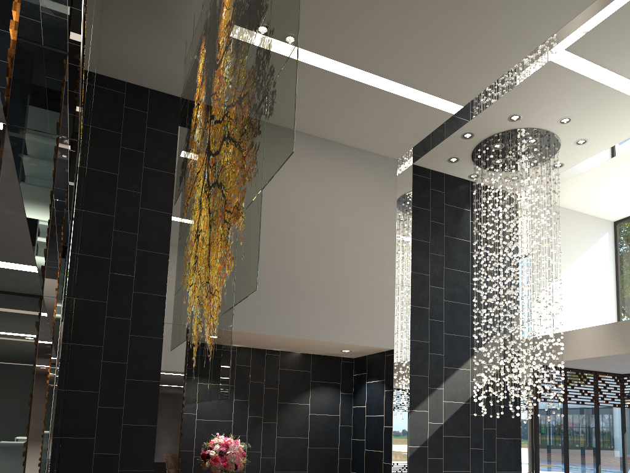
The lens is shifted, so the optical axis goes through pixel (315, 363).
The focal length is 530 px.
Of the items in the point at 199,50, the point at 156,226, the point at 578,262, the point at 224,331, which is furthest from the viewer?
the point at 578,262

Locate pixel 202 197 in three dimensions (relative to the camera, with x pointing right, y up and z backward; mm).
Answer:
(-941, 1396, -4446)

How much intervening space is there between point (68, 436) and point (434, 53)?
20.4 feet

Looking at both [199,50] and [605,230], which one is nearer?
[199,50]

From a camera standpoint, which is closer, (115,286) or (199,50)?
(199,50)

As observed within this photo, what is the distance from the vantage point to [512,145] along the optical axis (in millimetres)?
8131

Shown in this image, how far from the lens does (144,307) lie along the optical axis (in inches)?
267

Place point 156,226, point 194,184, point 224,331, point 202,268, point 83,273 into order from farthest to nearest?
point 156,226, point 83,273, point 194,184, point 202,268, point 224,331

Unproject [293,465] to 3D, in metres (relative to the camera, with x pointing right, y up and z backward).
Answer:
(-0.35, -1.68, -8.78)

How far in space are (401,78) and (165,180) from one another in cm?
331

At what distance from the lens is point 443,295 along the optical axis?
28.9 feet

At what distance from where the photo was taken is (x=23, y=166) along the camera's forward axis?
7.83 ft

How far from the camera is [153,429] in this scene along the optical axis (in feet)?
21.9

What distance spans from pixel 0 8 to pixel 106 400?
5.25 meters

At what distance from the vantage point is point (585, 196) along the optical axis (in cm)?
976

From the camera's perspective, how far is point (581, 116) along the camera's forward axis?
289 inches

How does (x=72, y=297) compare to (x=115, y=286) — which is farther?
(x=115, y=286)

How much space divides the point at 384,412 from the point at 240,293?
5599 millimetres

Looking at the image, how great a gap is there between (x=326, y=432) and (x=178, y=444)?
3.02 metres

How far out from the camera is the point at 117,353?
21.6ft

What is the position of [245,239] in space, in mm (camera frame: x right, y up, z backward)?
(-408, 735, -3127)

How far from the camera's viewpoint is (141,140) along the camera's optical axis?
274 inches

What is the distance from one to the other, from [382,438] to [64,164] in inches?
262
